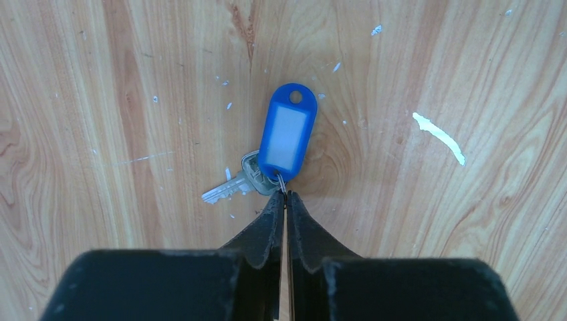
> On screen, must the silver key at pixel x=251, y=180 move down or up to reach the blue key at pixel x=290, y=118?
Up
> Is the blue key at pixel x=290, y=118 over 0.037m across? Return a boolean.
False
